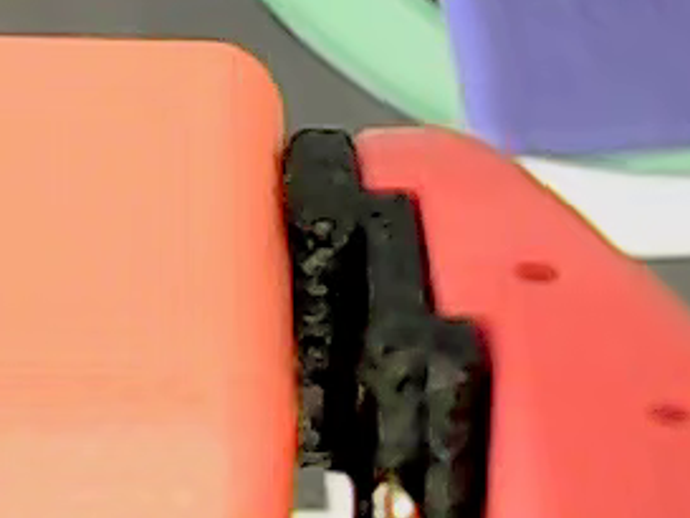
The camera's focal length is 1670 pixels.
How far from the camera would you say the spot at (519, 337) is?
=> 0.103 m
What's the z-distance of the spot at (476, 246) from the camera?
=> 0.114 m
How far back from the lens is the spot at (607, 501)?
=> 0.090 m
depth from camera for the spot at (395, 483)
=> 0.103 m
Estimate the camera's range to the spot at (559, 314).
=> 0.106 m
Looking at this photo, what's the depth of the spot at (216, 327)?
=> 0.109 m
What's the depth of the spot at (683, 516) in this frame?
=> 0.089 m
